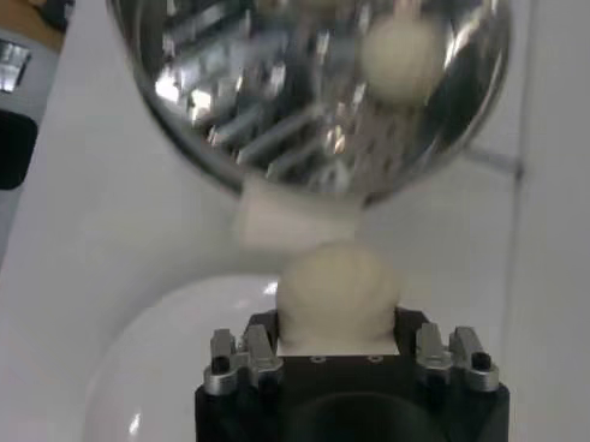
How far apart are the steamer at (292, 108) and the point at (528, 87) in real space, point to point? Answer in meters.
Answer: 0.40 m
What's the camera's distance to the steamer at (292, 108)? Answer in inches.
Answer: 13 in
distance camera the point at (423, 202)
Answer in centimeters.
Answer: 50 cm
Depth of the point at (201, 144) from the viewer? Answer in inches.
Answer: 12 in
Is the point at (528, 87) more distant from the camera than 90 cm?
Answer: Nope
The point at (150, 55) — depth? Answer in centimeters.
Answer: 32 cm
